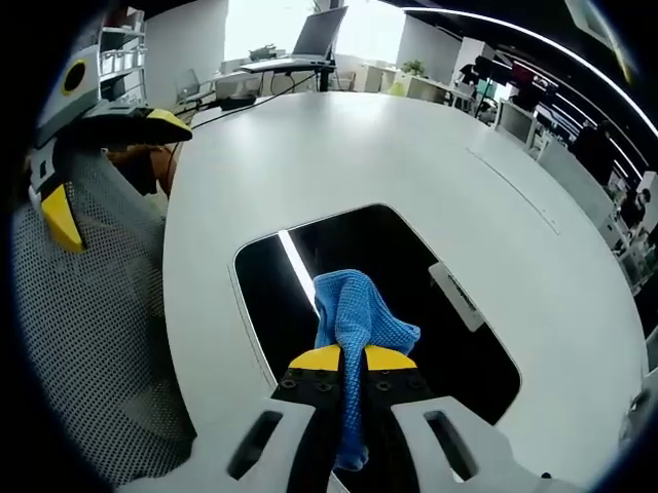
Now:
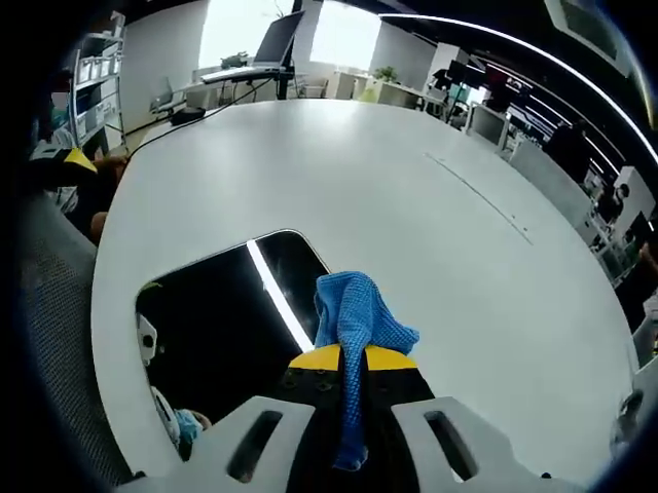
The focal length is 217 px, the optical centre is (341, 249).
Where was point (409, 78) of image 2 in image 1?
[436, 72]
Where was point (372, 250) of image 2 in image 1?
[445, 226]
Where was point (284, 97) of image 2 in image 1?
[325, 88]
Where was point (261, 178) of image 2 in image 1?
[339, 161]
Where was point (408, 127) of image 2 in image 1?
[448, 124]
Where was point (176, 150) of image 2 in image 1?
[237, 132]
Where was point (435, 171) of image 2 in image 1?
[478, 166]
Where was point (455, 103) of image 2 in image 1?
[483, 98]
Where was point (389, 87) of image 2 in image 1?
[417, 81]
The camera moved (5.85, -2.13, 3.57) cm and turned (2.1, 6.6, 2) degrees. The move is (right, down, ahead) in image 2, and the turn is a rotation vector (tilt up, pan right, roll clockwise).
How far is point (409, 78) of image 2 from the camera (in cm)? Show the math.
Match in image 1: (436, 72)
Lens distortion: too large to triangulate
Depth ≈ 380.9 cm
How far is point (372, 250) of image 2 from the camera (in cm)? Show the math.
Match in image 1: (445, 226)
Lens distortion: too large to triangulate
Depth ≈ 19.3 cm
